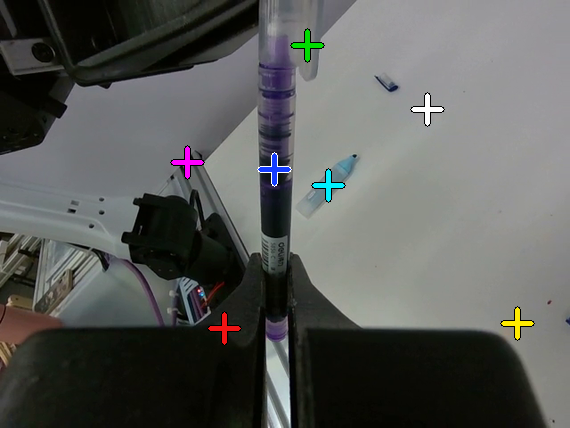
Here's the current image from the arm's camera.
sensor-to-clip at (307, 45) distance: 79 mm
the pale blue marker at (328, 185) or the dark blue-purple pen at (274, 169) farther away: the pale blue marker
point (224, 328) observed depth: 75 mm
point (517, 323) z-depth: 272 mm
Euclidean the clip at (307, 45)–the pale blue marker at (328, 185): 372 mm
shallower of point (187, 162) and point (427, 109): point (427, 109)
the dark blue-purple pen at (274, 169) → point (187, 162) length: 661 mm
